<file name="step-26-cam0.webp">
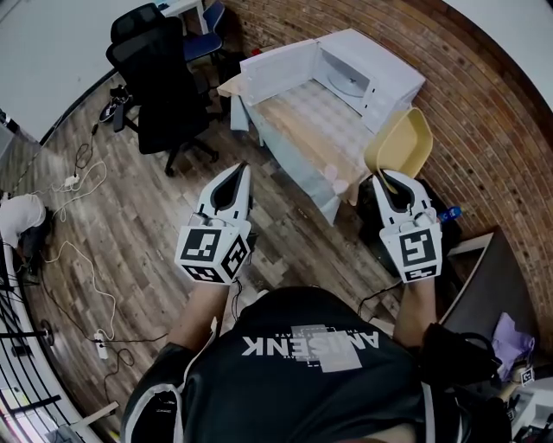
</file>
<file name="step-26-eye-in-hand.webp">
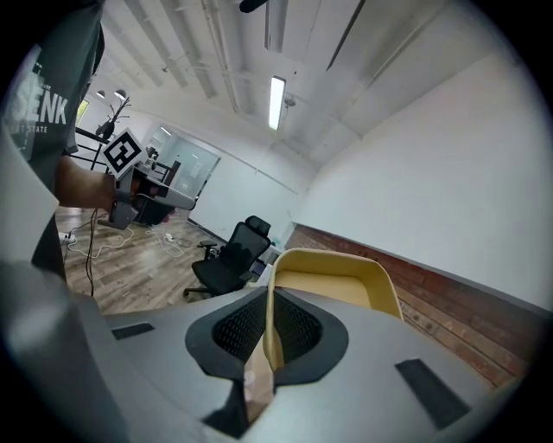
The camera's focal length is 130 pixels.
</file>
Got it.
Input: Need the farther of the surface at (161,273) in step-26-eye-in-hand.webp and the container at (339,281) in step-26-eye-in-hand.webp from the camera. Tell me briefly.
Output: My answer is the surface at (161,273) in step-26-eye-in-hand.webp.
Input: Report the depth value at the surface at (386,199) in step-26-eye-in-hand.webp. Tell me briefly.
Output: Close to 2.6 ft.
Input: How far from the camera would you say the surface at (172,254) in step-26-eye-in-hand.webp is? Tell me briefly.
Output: Around 5.6 ft.
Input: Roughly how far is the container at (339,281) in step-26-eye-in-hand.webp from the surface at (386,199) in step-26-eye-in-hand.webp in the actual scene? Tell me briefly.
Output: Roughly 3.3 ft.
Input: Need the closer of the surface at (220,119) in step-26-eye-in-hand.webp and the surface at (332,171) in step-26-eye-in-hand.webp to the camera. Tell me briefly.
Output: The surface at (332,171) in step-26-eye-in-hand.webp is nearer.
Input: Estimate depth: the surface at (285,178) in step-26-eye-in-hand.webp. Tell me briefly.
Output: I'd say 10.9 ft.
